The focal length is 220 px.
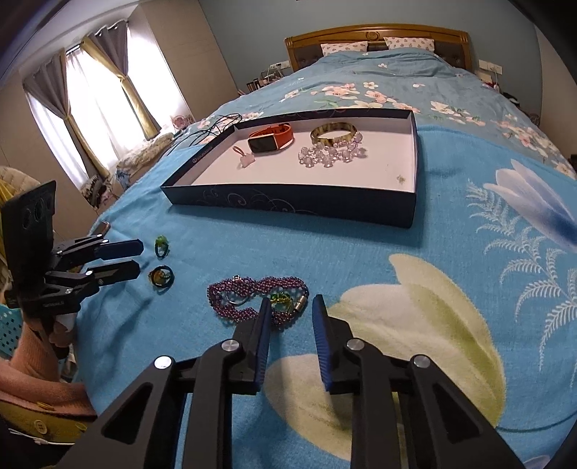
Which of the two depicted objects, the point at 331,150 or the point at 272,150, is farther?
the point at 272,150

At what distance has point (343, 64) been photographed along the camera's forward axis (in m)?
1.203

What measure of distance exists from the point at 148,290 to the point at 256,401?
150 mm

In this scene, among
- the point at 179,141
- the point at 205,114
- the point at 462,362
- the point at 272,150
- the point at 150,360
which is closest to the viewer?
the point at 462,362

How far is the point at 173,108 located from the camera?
1.947m

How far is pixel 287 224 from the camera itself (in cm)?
18.2

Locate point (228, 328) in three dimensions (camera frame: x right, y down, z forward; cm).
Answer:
(-4.0, 5.2, 13.6)

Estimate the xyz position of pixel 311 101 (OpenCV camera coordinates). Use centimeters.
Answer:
(6.2, -42.1, 52.6)

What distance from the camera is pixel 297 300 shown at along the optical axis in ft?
0.436

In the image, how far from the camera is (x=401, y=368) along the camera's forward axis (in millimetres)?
67

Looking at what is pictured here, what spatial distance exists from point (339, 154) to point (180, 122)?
8.645 feet

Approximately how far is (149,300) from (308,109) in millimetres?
555

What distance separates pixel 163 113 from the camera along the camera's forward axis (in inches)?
75.45

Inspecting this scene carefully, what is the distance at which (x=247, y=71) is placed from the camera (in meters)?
2.066

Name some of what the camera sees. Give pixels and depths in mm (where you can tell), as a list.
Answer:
- blue floral blanket [450, 288]: 106 mm
- purple bead necklace [250, 293]

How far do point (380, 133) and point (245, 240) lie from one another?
217 millimetres

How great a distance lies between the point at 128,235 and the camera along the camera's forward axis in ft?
0.886

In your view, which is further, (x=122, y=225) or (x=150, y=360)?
(x=122, y=225)
